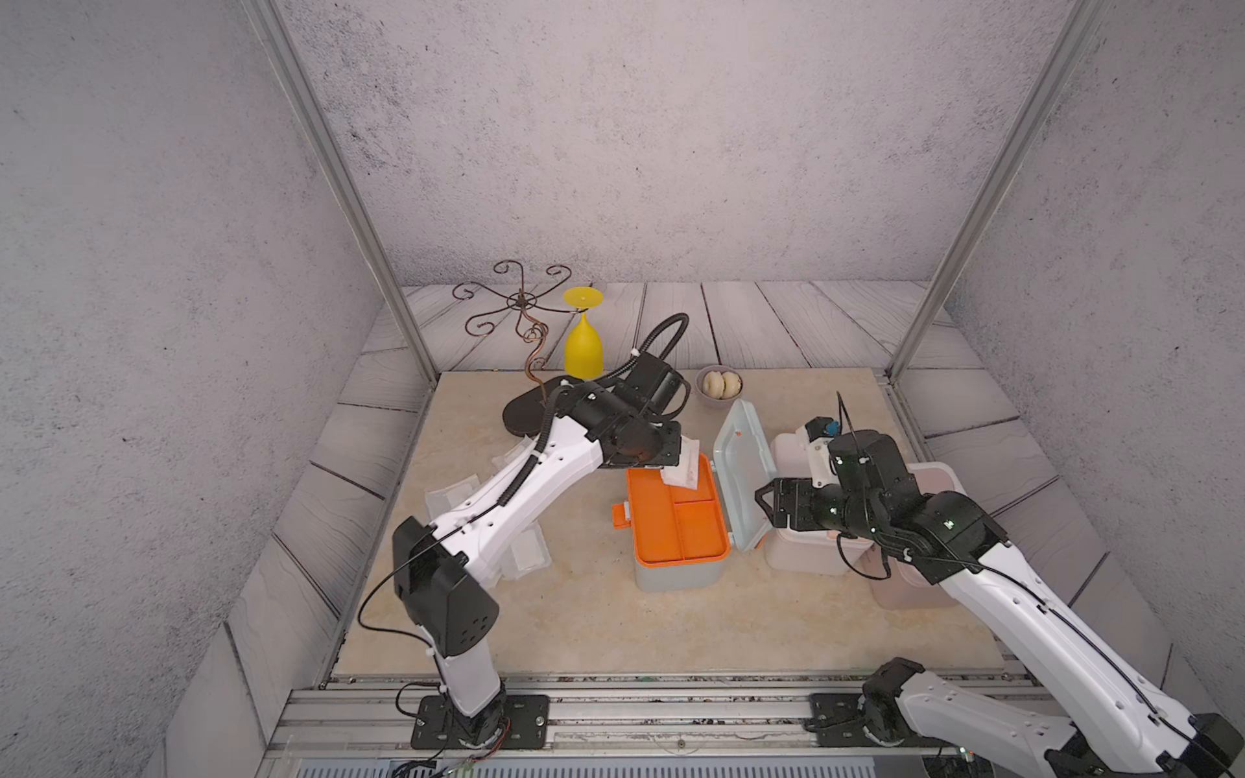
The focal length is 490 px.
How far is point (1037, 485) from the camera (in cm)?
83.8
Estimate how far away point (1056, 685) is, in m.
0.42
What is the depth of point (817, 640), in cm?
82.8
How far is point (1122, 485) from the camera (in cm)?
68.9
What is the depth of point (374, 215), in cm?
95.2
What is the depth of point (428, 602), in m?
0.47
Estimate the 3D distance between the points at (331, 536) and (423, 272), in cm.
55.7
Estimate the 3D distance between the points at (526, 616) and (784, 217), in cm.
89.3
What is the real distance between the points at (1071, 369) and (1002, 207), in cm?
34.2
